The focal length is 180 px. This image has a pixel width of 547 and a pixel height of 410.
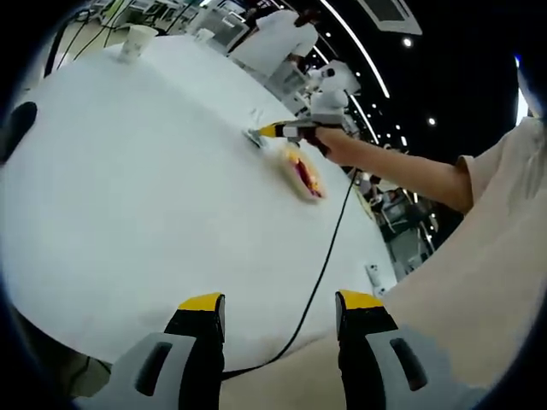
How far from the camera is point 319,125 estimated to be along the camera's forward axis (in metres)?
0.332

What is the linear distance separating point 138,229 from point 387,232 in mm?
2413

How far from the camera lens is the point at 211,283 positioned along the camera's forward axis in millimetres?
183

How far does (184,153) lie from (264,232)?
0.596 feet

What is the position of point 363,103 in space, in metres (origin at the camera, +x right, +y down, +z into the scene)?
(2.706, -3.298, 4.524)

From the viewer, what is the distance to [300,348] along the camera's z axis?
0.720ft

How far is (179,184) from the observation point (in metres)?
0.212

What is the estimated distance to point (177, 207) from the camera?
0.636 feet

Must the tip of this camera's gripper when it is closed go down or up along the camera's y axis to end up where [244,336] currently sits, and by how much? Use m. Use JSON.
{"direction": "down", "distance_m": 0.101}

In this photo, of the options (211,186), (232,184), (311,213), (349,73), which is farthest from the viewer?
(349,73)

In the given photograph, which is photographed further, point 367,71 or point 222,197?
point 367,71

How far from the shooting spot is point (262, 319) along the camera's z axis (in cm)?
20.7

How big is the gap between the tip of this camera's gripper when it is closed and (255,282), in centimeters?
12.2

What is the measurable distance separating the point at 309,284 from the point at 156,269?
0.892 feet

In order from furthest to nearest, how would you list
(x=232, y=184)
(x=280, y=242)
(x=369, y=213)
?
(x=369, y=213), (x=280, y=242), (x=232, y=184)

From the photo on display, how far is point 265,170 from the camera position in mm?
405

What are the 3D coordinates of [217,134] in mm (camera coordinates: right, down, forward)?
(-120, -149, 327)

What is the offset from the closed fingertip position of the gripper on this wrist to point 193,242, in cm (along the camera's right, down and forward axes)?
(-9.4, -1.2, 6.7)

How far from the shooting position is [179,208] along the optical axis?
197mm

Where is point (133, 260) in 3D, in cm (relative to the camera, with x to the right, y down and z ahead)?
(-13.6, 4.9, 12.6)

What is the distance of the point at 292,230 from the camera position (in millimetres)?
370

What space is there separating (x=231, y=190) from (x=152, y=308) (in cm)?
21.0

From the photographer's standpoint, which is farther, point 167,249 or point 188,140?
point 188,140

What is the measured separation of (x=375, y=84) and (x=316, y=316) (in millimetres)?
5684

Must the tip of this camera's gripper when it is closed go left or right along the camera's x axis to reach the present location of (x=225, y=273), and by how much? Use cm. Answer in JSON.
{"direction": "left", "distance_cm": 6.1}

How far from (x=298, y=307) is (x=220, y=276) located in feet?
0.492

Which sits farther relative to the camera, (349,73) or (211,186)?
(349,73)
